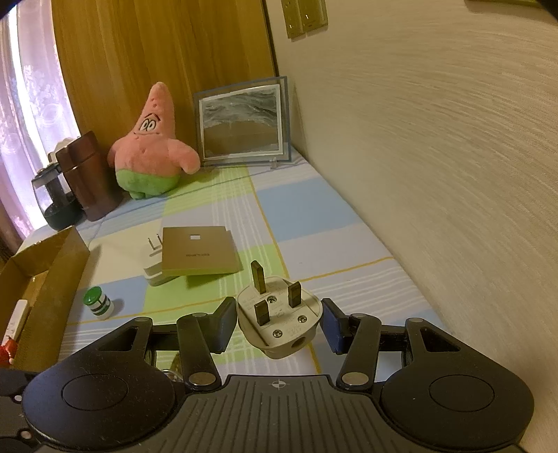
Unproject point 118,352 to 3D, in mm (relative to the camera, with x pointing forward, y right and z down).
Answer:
(60, -46, 32)

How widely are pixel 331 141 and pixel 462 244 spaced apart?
0.266 meters

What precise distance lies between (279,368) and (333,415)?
16.9cm

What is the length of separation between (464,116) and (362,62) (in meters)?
0.139

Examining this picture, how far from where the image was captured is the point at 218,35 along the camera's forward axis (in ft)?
1.422

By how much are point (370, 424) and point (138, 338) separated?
71 mm

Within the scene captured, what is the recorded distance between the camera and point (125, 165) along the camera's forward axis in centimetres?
44.4

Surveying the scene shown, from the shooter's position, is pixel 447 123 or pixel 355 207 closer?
pixel 447 123

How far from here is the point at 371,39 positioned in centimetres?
17.6

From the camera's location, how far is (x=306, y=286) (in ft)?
0.865

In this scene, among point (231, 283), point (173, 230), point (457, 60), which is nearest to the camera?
point (457, 60)

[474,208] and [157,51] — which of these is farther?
[157,51]

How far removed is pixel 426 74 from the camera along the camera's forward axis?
136 millimetres

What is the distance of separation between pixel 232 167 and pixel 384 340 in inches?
20.30

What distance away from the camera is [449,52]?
105mm

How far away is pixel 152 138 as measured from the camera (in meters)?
0.447

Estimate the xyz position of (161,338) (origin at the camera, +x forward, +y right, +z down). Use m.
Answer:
(0.083, -0.042, 0.035)

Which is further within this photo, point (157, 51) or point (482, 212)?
point (157, 51)

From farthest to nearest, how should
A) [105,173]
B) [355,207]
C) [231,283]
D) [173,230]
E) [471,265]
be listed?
[105,173] → [355,207] → [173,230] → [231,283] → [471,265]

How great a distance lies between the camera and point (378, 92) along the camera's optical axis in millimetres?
206

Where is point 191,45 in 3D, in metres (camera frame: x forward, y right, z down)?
(0.433, -0.191, -0.432)

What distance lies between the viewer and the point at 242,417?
0.146 ft

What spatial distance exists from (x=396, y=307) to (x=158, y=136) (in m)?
0.502
